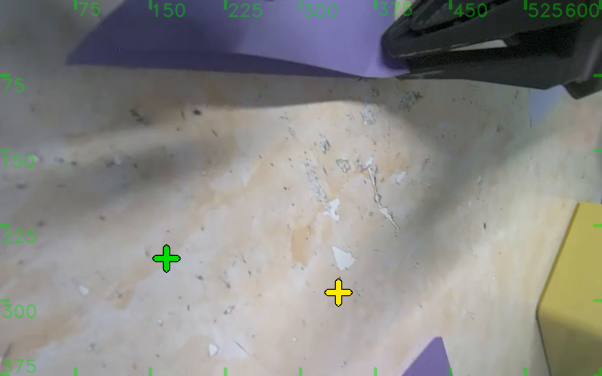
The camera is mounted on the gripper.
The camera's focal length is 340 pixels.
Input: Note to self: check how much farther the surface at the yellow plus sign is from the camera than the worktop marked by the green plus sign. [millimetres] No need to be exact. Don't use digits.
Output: Fifty-seven millimetres.
